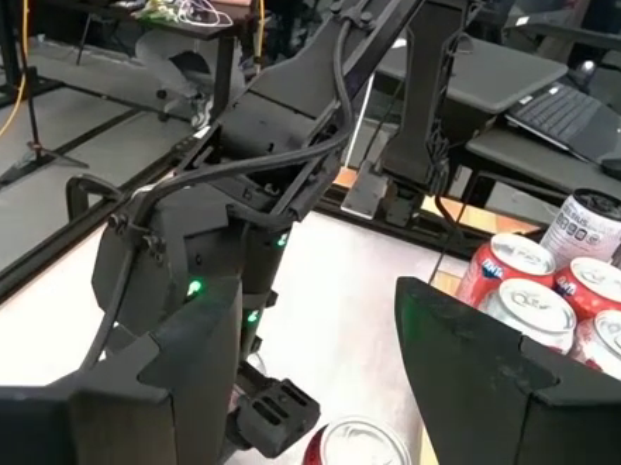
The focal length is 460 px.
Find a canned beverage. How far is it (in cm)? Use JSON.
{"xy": [510, 258], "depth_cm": 37.8}
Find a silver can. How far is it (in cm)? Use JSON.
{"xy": [521, 303], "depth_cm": 33.1}
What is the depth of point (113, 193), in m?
0.616
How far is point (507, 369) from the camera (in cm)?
6.3
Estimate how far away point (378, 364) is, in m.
0.478
